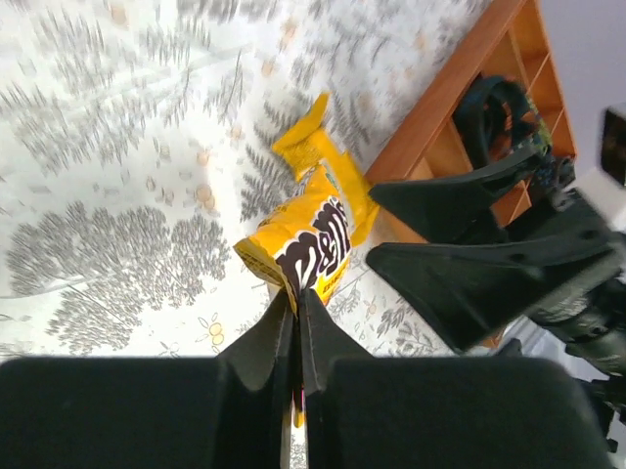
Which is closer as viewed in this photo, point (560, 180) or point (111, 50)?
point (111, 50)

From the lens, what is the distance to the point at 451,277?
23.3 centimetres

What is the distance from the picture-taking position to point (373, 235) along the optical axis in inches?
15.89

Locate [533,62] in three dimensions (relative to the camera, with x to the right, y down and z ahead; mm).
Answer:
(281, -220, 540)

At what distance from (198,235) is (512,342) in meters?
0.51

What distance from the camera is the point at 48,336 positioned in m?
0.23

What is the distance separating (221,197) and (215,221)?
0.02m

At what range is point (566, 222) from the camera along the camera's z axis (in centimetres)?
24.1

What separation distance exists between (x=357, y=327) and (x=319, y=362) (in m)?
0.32

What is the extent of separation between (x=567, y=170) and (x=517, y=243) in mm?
412

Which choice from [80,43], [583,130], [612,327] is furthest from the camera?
[583,130]

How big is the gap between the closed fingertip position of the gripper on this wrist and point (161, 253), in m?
0.15

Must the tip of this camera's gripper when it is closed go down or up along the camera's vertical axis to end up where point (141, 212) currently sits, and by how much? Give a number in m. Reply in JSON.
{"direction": "up", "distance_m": 0.034}

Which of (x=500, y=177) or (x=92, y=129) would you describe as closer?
(x=92, y=129)

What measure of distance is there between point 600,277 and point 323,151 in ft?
0.63

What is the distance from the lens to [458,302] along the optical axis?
237 millimetres

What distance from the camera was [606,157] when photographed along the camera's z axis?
25.3 cm

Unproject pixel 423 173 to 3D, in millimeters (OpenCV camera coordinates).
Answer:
(112, -62, 430)

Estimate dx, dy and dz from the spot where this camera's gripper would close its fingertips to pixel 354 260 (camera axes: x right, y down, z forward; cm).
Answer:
(4.3, 0.4, 23.9)

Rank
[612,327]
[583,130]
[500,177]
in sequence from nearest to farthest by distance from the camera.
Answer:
[612,327]
[500,177]
[583,130]

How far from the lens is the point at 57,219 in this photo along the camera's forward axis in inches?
8.97

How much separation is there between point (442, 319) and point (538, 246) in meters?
0.07

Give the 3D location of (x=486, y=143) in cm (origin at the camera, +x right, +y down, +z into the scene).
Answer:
(16.9, -8.9, 41.3)

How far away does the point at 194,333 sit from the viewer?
0.28 m

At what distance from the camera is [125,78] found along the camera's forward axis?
248 mm

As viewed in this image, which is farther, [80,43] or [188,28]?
[188,28]

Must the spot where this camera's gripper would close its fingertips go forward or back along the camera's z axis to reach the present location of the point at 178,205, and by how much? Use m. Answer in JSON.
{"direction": "forward", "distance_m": 0.125}
